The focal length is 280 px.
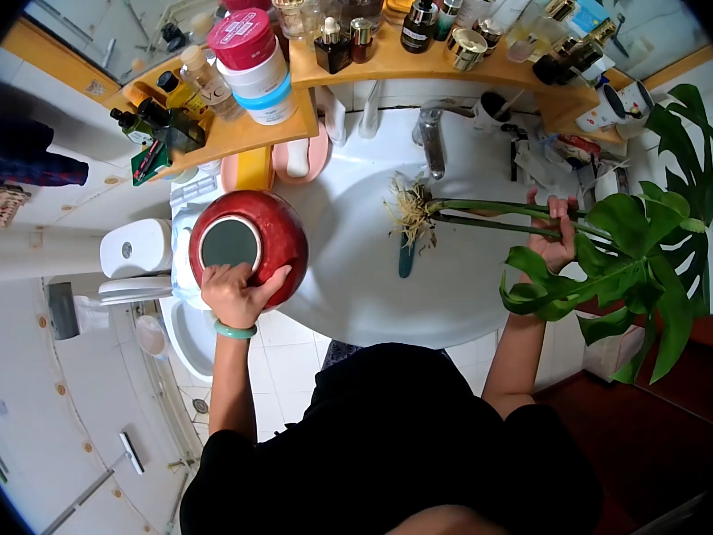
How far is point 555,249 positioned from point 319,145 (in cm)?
46.3

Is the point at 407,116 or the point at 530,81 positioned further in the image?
the point at 407,116

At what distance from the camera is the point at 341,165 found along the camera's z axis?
1.776ft

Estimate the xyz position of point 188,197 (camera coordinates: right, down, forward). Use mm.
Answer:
(-392, -162, 539)

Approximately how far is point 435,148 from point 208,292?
457 mm

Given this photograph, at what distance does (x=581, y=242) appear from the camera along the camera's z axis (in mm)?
210

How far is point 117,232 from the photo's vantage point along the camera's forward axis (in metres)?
0.670

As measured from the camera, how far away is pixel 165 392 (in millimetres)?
1277

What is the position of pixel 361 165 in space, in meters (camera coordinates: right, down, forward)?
(0.011, -0.212, 0.542)

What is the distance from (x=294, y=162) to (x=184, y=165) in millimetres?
219

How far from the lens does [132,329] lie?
113.4 cm

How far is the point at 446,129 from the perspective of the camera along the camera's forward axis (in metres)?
0.540

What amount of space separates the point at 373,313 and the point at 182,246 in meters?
0.441

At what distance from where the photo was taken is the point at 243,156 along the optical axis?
19.46 inches

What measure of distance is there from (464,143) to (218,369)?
657 mm

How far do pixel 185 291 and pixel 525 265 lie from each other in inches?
24.31

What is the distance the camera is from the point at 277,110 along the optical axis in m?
0.320

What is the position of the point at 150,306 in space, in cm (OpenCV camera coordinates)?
(-138.3, 26.4, 144.9)

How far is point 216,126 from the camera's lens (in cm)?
35.6
